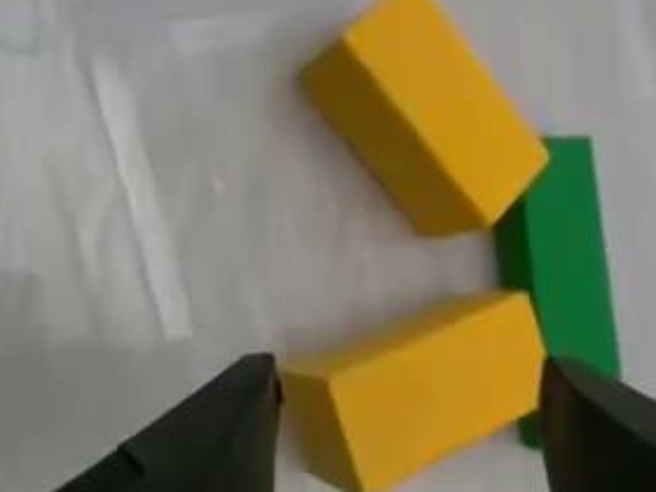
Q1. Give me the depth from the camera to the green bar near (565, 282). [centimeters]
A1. 21

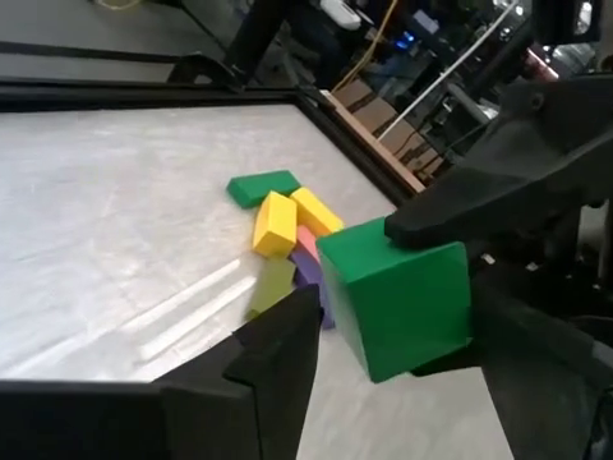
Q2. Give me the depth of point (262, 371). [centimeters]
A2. 6

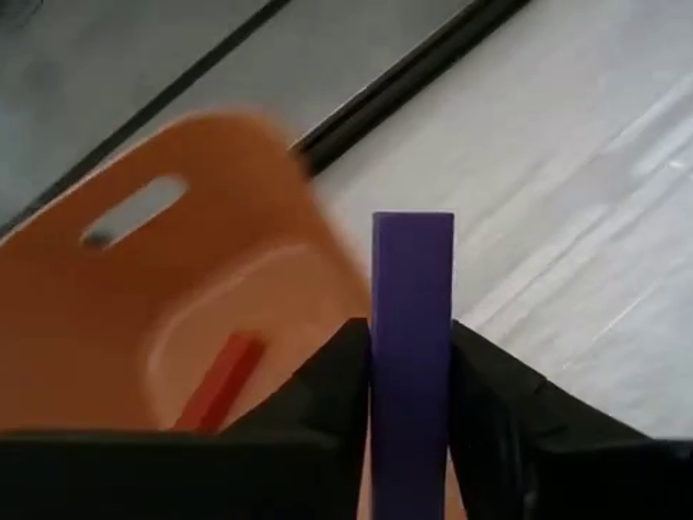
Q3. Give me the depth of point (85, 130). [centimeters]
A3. 168

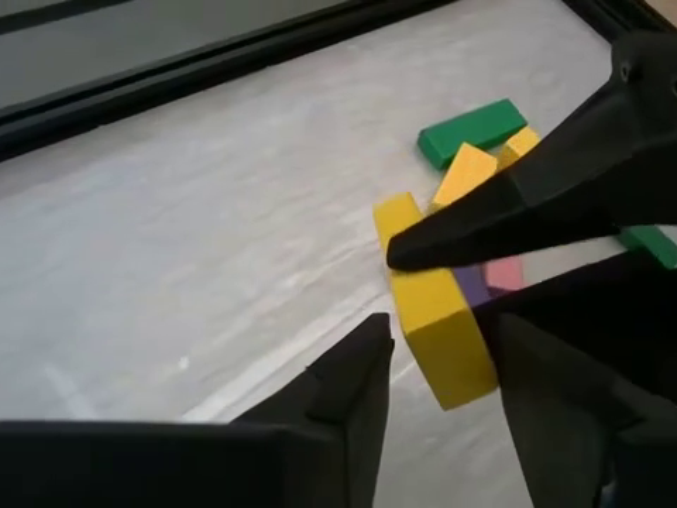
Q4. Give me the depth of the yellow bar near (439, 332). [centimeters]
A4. 10

